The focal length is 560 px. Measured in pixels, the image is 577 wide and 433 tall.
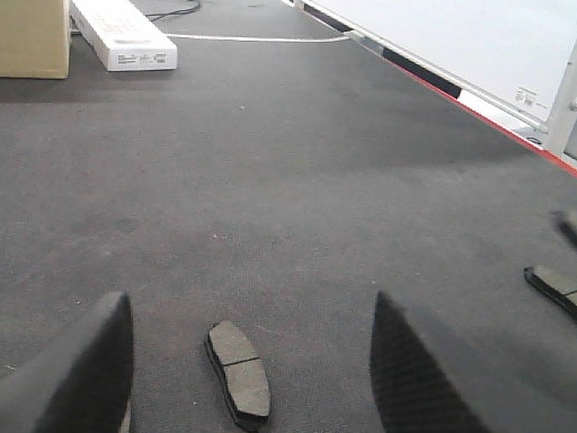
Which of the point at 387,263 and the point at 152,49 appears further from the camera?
the point at 152,49

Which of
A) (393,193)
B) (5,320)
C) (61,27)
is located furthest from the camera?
(61,27)

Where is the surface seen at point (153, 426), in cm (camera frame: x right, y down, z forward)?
(-9.8, 15.2, 40.9)

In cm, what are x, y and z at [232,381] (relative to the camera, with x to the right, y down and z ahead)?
(-4.4, 12.8, 43.7)

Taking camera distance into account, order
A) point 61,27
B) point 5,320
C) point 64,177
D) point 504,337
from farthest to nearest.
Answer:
point 61,27 → point 64,177 → point 504,337 → point 5,320

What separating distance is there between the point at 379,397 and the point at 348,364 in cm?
38.0

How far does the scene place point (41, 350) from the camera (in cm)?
44.7

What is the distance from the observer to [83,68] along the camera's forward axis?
1.044 m

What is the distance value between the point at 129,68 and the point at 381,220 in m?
0.630

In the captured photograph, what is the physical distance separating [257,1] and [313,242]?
1.421m

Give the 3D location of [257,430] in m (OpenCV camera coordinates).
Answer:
(-0.023, 0.156, 0.417)

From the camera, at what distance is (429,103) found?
3.702 feet

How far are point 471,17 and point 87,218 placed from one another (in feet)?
2.935

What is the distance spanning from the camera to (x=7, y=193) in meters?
0.637

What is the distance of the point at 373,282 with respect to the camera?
59.2 centimetres

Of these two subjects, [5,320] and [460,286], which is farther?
[460,286]

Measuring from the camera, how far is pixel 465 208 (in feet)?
2.504

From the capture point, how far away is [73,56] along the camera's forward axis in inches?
43.25

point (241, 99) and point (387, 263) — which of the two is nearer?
point (387, 263)

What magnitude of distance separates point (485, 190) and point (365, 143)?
0.198m

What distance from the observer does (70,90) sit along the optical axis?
3.091 ft

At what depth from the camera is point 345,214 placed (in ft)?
2.310

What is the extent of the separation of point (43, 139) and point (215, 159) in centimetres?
24.6
